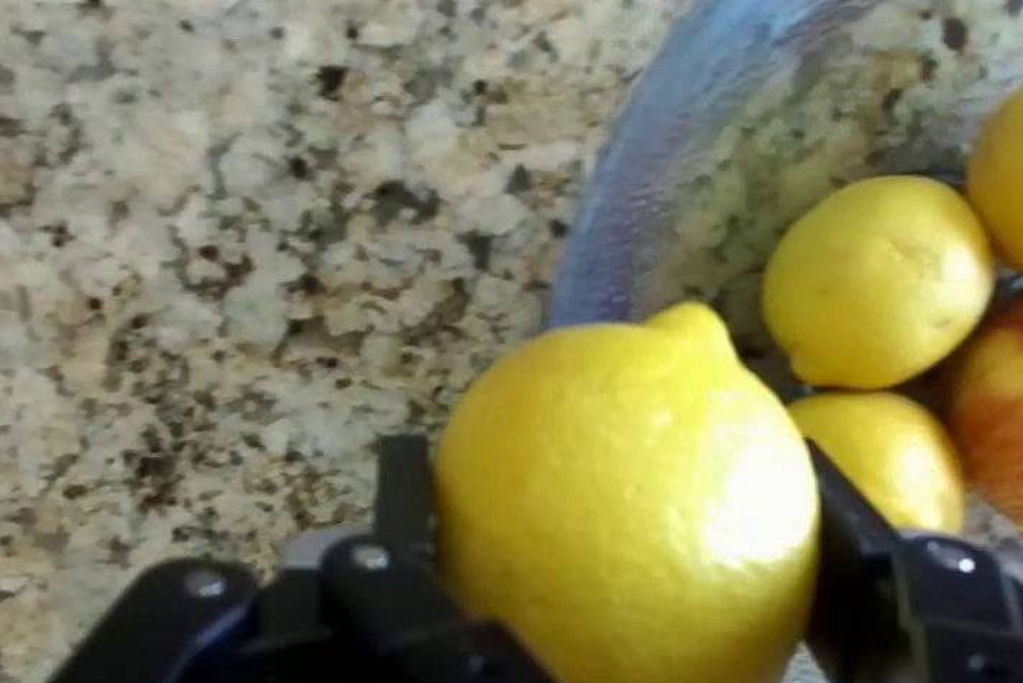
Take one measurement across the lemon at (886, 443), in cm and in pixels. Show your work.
Real span ≈ 5.1 cm
Endpoints: (836, 392), (961, 520)
Span in pixels = √((961 - 836)² + (520 - 392)²) = 179 px
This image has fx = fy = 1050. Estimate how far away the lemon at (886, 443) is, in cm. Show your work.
Distance from the camera = focal length × real span / span in pixels = 1050 × 5.1 / 179 = 29.9 cm
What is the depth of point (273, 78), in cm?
32.4
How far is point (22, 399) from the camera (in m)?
0.350
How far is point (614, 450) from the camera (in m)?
0.136
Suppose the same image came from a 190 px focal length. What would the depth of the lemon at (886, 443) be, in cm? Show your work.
Distance from the camera = focal length × real span / span in pixels = 190 × 5.1 / 179 = 5.4 cm
